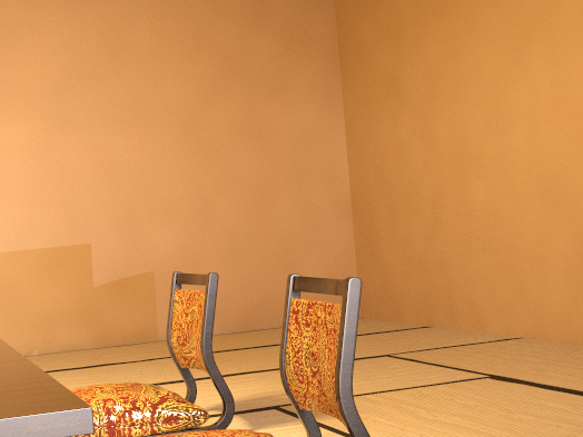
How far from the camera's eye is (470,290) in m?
5.79

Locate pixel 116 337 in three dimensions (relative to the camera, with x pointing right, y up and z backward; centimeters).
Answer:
(-116, -79, -647)

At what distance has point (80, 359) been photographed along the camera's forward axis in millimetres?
5813

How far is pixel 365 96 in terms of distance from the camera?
683 centimetres

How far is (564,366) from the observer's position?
4268mm

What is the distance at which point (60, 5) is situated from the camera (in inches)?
253

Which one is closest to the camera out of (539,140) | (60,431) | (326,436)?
(60,431)

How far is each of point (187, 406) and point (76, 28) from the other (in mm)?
3891

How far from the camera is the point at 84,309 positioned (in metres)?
6.39

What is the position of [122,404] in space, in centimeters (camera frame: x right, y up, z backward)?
(-55, -60, -316)

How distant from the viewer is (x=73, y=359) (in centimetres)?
583

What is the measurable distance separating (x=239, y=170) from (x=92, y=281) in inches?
50.4

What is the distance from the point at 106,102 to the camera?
6511 millimetres

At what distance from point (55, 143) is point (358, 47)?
2.18 m

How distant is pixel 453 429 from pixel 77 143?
3985 mm

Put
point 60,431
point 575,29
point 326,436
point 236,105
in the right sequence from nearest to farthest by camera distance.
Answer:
point 60,431, point 326,436, point 575,29, point 236,105

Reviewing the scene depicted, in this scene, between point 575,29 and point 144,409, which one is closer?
point 144,409

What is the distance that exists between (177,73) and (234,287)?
4.97 feet

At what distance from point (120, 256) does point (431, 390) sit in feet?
10.3

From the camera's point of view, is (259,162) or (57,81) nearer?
(57,81)

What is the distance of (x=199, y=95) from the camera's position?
22.2 feet

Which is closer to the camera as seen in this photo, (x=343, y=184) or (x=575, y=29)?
(x=575, y=29)

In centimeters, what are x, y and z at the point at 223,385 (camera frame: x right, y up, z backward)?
(-23, -56, -329)
